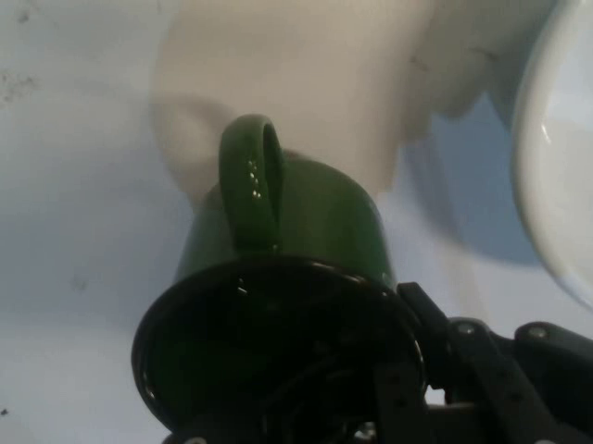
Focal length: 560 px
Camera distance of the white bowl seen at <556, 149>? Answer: approx. 23.4 cm
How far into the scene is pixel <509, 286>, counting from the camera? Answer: approx. 26.2 cm
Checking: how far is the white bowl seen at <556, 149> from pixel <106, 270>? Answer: approx. 20.4 cm
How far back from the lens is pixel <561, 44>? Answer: approx. 15.1 cm
